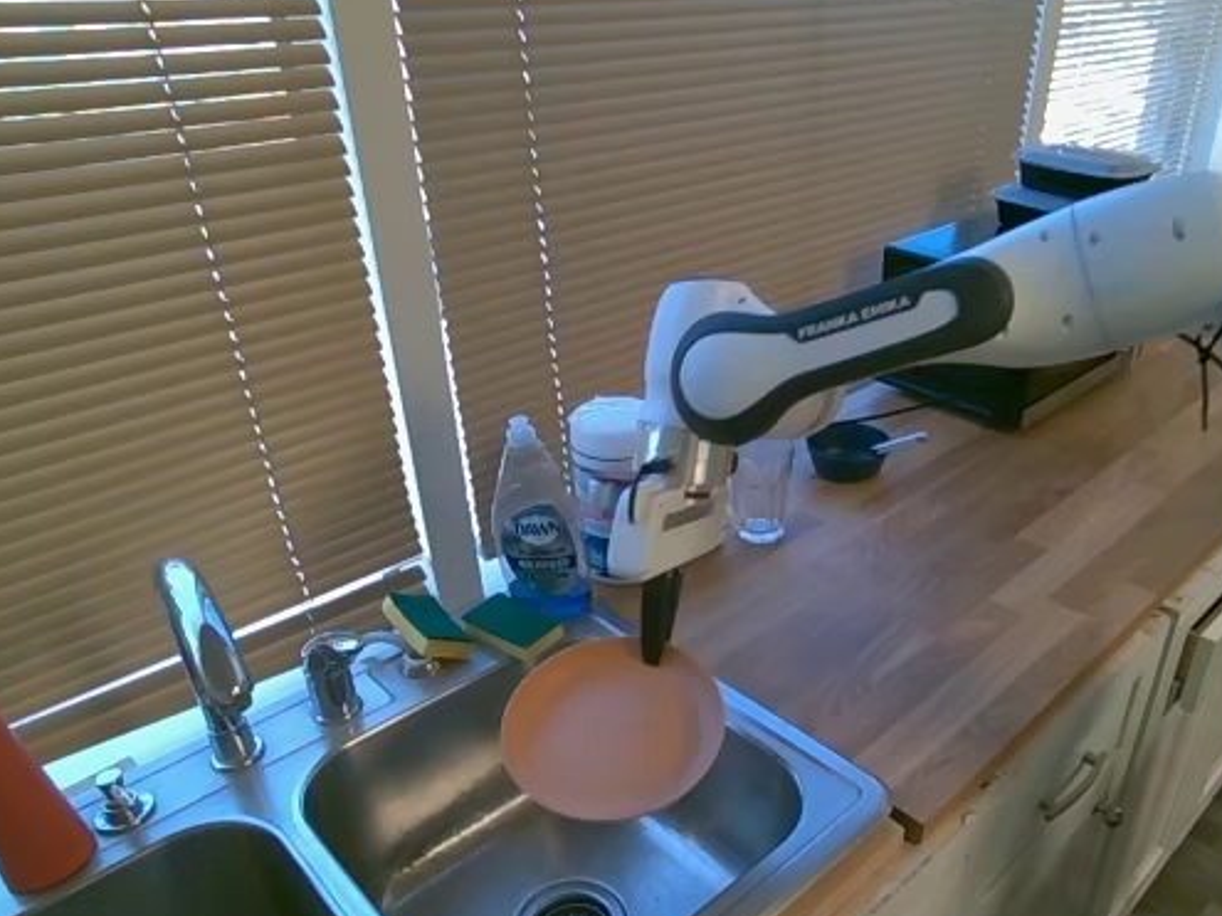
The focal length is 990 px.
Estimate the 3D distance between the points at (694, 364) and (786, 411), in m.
0.078
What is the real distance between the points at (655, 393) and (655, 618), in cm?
20.9
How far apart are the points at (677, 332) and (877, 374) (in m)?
0.205
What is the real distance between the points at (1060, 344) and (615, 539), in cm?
37.8
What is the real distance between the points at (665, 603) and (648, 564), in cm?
9.1
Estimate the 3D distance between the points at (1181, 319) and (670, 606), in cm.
48.6
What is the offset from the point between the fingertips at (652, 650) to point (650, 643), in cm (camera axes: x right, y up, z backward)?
-0.2, 0.8, 0.9
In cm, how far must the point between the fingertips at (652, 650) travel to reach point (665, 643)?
1.6
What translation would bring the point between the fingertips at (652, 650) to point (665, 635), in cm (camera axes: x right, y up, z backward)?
1.2, 1.5, 1.2
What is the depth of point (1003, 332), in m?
0.699
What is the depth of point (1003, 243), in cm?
71.1
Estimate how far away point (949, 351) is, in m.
0.706
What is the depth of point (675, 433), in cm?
86.4
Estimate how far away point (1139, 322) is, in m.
0.696
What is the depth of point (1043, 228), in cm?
70.9
